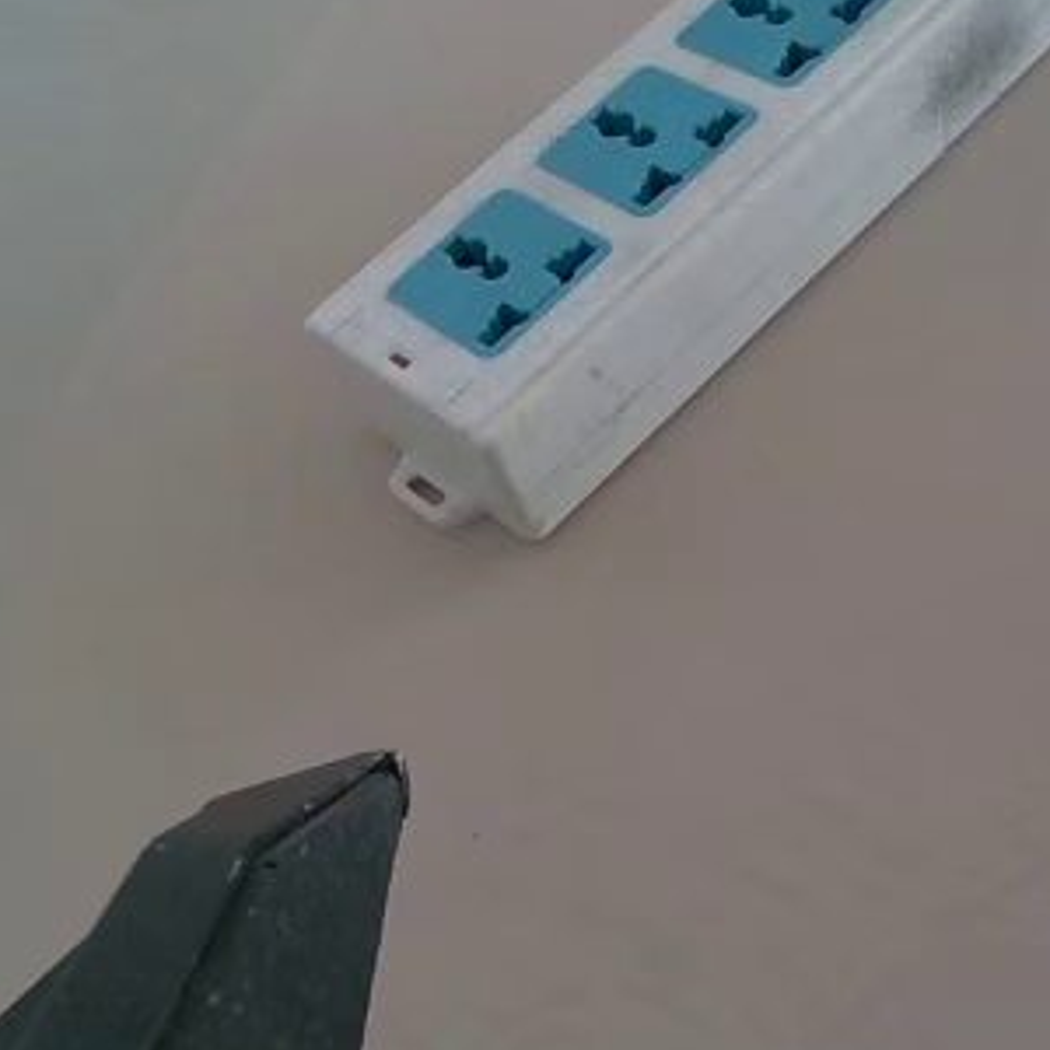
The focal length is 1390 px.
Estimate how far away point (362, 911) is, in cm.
9.4
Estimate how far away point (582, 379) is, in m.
0.252
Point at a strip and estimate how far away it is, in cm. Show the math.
Position in the image: (708, 183)
Opposite edges: (604, 63), (809, 277)
Size in the image = sqrt((809 - 604)**2 + (277 - 63)**2) = 296 px
Real size ~ 5.9 cm
Distance from the camera = focal length * real size / size in the image = 1390 * 5.9 / 296 = 27.7 cm
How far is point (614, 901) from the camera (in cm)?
23.8
